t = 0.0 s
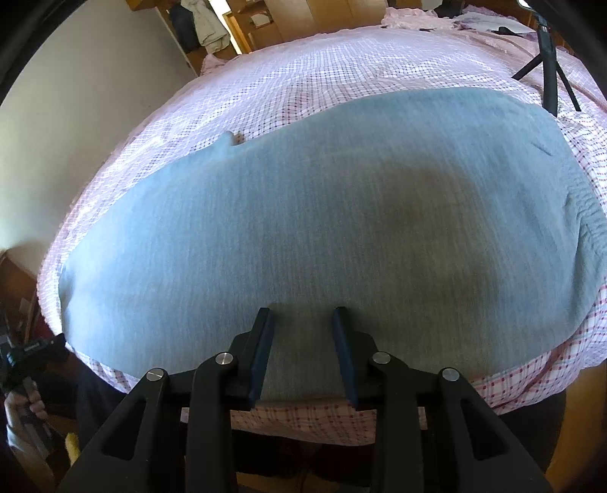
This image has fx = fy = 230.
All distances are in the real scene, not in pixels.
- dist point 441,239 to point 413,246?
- 1.5 centimetres
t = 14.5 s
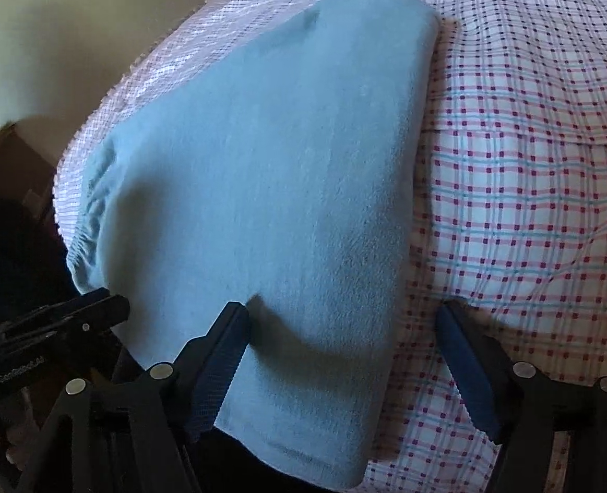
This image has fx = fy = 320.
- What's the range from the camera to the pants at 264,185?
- 12.9 centimetres
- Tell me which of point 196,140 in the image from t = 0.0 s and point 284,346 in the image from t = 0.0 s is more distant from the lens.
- point 196,140 in the image from t = 0.0 s
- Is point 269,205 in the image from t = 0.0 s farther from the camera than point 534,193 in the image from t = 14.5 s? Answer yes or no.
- yes
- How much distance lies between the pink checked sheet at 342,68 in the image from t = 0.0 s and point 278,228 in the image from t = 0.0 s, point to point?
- 28.4 centimetres
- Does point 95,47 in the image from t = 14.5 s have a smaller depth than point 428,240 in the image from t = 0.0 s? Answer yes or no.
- no
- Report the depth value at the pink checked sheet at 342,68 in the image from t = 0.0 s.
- 24.8 centimetres
